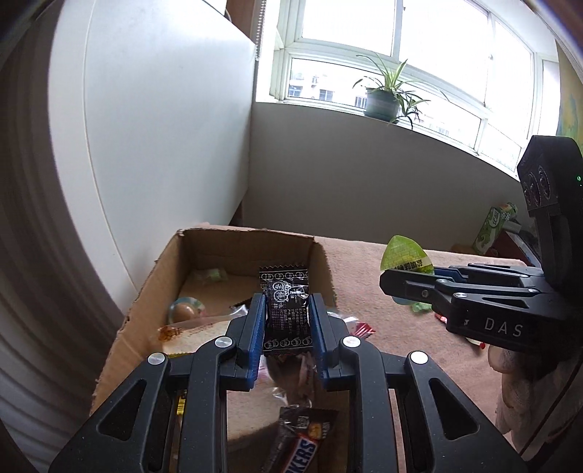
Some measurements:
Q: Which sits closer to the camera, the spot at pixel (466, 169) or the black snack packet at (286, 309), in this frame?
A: The black snack packet at (286, 309).
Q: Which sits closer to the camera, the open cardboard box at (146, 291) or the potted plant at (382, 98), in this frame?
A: The open cardboard box.
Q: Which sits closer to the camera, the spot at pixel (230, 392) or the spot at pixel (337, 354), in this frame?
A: The spot at pixel (337, 354).
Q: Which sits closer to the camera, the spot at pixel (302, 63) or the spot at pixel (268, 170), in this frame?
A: The spot at pixel (268, 170).
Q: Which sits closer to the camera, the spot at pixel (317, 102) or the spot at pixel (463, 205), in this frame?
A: The spot at pixel (463, 205).
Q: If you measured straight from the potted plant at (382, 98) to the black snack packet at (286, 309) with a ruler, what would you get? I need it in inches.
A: Roughly 32.6 inches.
